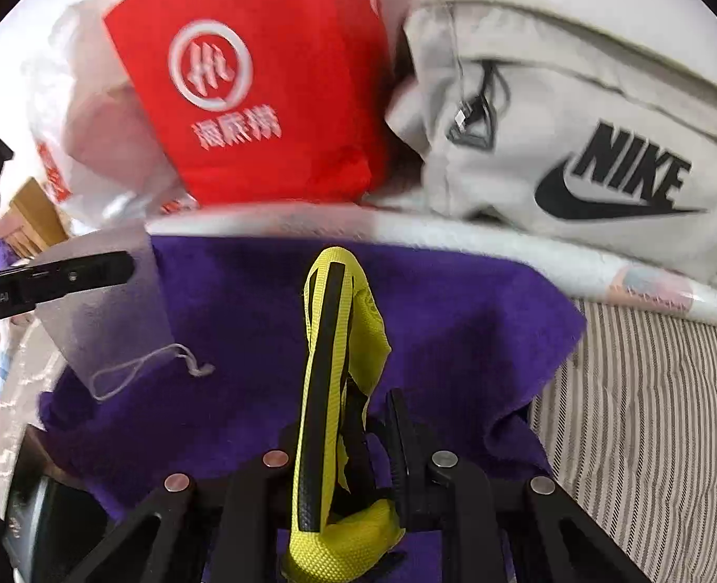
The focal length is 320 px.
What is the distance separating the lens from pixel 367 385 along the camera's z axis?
0.119 m

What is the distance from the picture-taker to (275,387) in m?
0.187

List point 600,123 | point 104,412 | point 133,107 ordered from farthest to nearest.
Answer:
point 133,107
point 104,412
point 600,123

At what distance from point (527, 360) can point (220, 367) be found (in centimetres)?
18.8

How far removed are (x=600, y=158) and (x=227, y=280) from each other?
0.921 ft

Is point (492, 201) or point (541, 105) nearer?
point (541, 105)

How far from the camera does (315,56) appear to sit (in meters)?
0.181

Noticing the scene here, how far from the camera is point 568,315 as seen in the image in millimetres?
150

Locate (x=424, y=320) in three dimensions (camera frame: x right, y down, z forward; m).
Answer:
(0.040, 0.017, 0.190)

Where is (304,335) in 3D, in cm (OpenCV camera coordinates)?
(-3.5, 2.8, 20.6)

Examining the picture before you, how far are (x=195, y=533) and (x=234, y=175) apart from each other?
30.5cm

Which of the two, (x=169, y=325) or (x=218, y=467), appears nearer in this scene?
(x=218, y=467)

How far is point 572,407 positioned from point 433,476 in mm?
134

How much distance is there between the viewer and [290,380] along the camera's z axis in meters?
0.188

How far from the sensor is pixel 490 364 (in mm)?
160

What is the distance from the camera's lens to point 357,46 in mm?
188

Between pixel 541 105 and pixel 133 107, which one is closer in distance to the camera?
pixel 541 105

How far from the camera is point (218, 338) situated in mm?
216

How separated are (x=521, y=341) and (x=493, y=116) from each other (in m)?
0.140

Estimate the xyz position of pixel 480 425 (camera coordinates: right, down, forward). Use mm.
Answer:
(63, 69, 148)

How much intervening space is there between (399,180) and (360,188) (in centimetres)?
4.4

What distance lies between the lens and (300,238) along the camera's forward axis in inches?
8.58

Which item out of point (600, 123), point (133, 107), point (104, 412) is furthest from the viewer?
point (133, 107)
